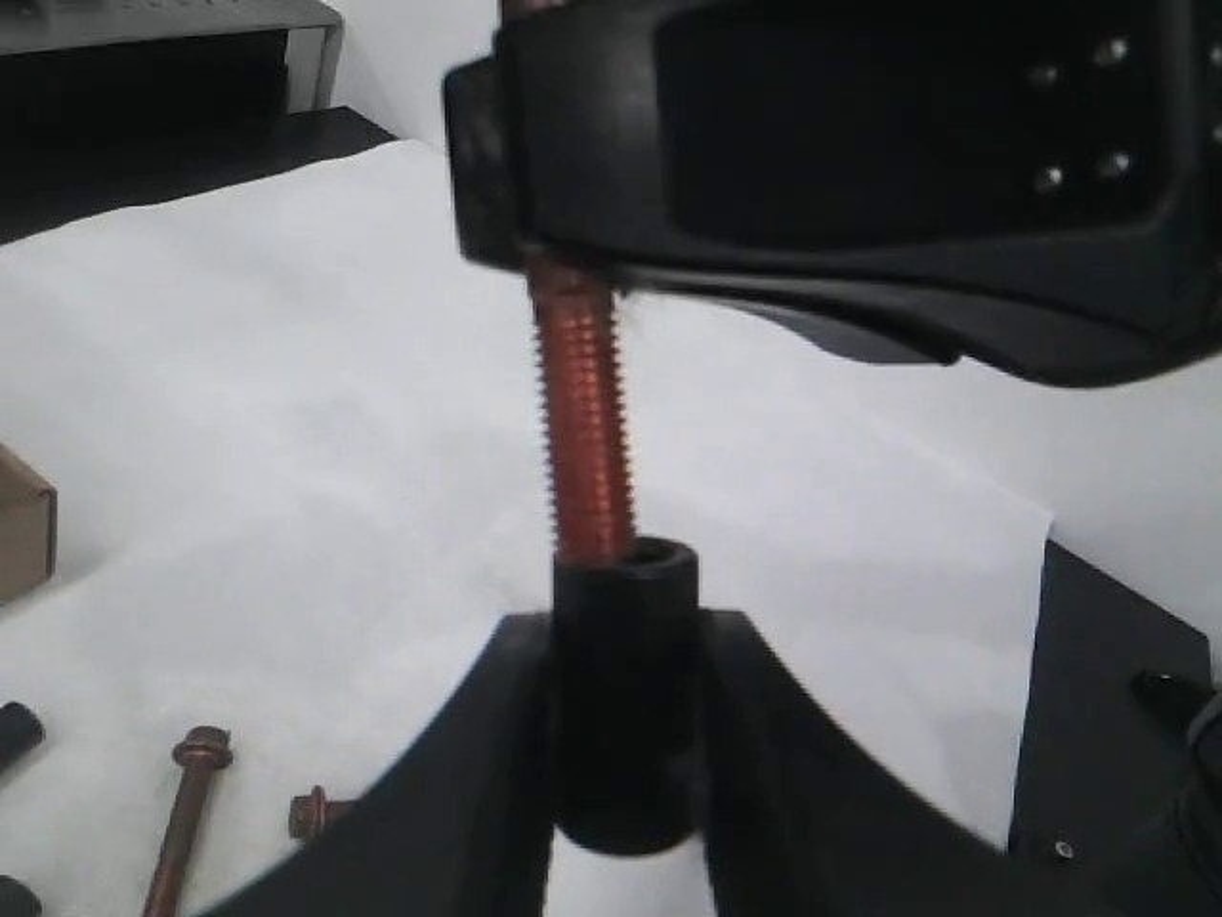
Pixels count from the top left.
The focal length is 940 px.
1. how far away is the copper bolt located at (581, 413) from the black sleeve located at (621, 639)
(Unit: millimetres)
about 25 millimetres
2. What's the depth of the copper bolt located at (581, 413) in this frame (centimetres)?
about 10.5 centimetres
